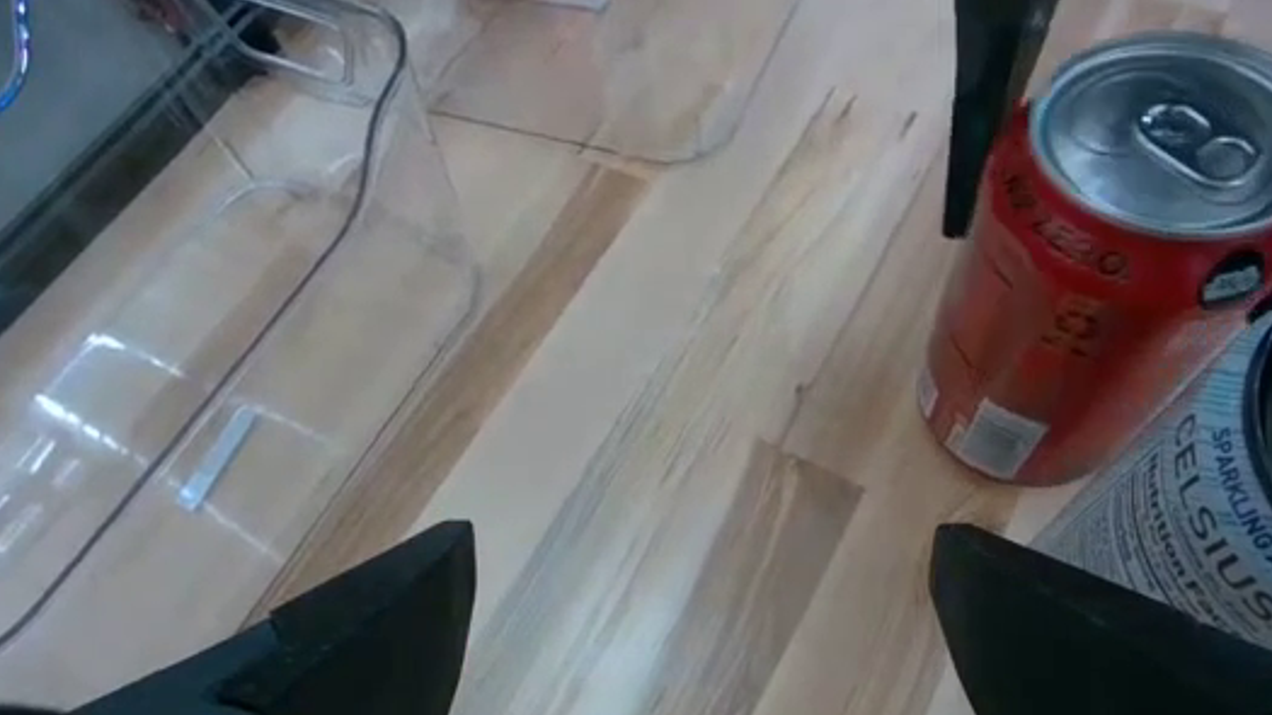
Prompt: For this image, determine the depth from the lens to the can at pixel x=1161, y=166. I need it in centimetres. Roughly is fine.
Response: 16

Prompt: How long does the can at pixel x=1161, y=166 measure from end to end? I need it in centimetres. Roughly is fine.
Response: 12

